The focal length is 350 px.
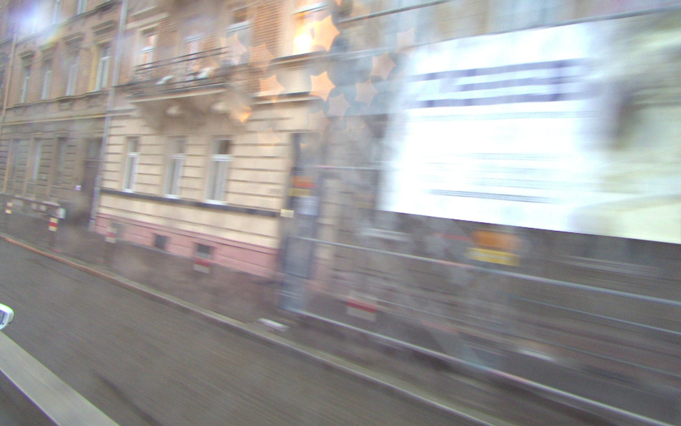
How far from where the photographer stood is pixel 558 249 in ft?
17.6

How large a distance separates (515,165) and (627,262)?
3503 millimetres

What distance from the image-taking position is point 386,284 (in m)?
6.77

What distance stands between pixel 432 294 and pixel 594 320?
2376 mm

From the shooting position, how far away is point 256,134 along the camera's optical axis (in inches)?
351

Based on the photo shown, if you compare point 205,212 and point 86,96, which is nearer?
point 205,212

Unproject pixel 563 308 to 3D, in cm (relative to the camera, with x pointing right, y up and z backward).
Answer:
(324, -121, -513)

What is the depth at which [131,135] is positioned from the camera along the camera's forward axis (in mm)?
11975

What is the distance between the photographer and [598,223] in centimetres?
324

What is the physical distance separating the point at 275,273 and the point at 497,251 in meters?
5.63

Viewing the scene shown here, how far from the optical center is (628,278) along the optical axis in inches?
196

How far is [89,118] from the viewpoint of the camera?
44.0 ft

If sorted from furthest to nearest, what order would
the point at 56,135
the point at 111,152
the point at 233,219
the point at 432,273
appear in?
1. the point at 56,135
2. the point at 111,152
3. the point at 233,219
4. the point at 432,273

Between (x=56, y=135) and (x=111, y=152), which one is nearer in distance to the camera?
(x=111, y=152)

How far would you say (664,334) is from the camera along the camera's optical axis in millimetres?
4680

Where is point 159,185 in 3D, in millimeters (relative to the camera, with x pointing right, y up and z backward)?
(-5671, 1107, -10896)

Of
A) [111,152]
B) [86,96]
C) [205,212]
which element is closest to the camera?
[205,212]

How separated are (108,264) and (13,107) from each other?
673 inches

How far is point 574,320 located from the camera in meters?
5.27

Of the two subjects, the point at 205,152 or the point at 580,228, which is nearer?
the point at 580,228

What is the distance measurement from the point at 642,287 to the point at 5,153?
1016 inches

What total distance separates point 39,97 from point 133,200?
9.98 metres

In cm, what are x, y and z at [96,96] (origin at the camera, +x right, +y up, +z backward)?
(-940, 462, -1338)
